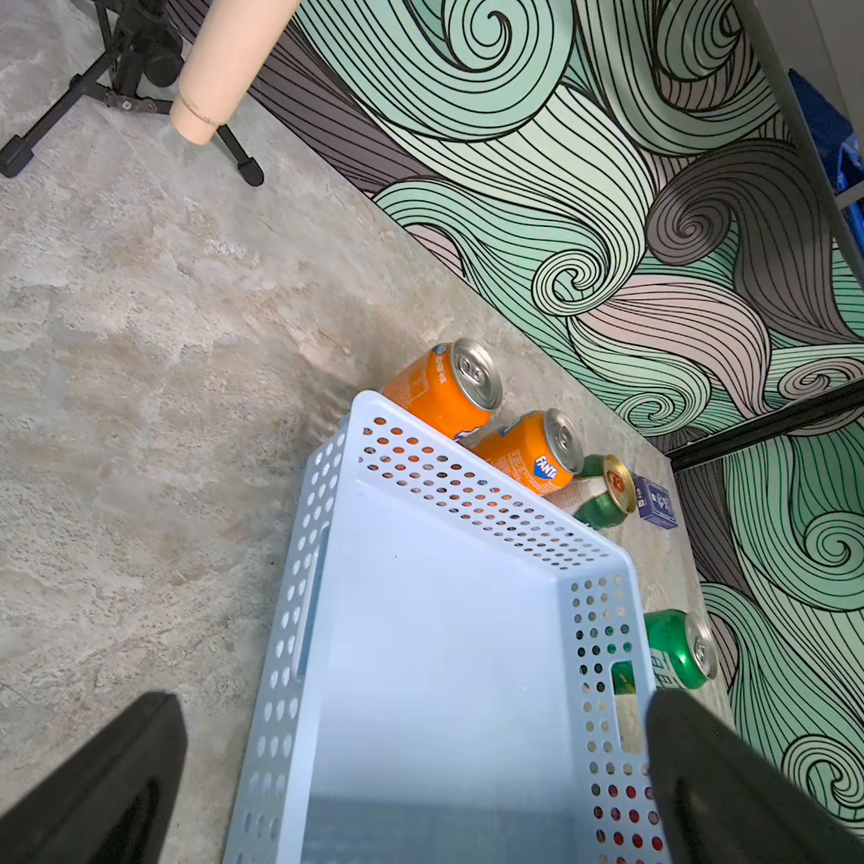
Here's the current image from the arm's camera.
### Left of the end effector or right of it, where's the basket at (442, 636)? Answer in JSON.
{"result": "right"}

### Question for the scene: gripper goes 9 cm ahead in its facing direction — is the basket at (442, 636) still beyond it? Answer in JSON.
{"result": true}

